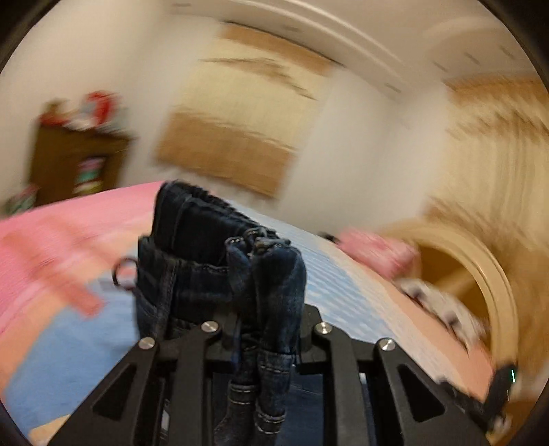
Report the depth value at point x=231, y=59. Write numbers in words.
one hundred seventy-two centimetres
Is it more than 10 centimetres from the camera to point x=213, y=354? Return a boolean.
false
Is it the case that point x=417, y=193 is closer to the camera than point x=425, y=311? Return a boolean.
false
